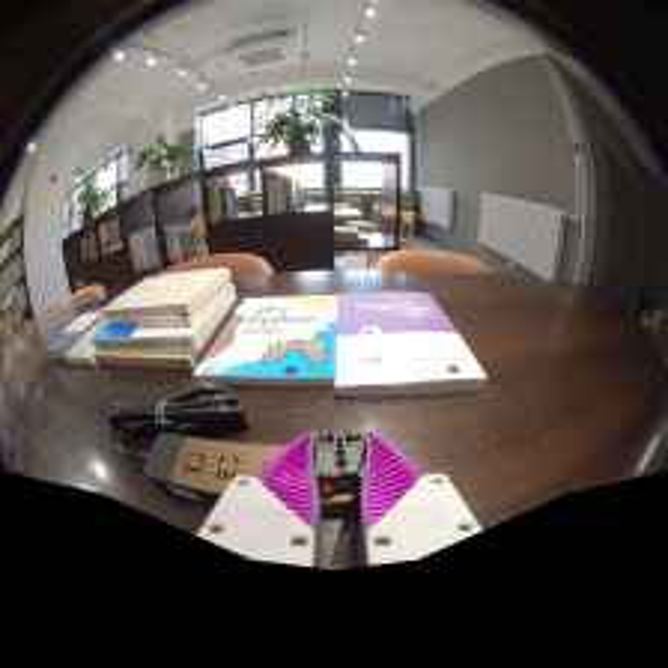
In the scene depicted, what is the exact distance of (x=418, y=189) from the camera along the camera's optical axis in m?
5.045

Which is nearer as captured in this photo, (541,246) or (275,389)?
(275,389)

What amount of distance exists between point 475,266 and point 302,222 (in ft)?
3.206

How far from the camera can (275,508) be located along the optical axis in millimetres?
77

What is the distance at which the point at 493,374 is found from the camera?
322mm

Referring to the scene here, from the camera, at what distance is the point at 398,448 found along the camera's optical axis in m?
0.238

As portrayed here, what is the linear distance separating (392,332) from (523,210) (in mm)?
2810

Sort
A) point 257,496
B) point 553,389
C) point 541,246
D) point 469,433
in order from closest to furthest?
point 257,496 < point 469,433 < point 553,389 < point 541,246

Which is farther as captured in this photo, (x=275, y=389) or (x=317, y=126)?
(x=317, y=126)

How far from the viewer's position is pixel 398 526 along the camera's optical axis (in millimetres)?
66

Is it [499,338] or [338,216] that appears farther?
[338,216]

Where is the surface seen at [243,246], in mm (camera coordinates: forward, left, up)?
(1442, 549, 524)

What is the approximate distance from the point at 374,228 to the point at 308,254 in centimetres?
256.7

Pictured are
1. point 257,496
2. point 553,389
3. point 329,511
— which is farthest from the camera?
point 553,389

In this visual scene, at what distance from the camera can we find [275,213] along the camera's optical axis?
1363 millimetres

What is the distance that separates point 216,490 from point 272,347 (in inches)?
9.20

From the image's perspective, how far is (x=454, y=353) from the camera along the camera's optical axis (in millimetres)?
343

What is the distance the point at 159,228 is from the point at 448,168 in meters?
4.508

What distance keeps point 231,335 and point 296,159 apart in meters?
1.396

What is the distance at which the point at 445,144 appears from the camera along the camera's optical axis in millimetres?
3433

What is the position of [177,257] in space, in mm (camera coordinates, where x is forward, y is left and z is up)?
(1548, 1111, 532)

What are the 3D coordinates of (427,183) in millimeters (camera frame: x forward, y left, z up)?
(4655, -1996, 3202)

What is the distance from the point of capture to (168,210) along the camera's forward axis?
1459mm
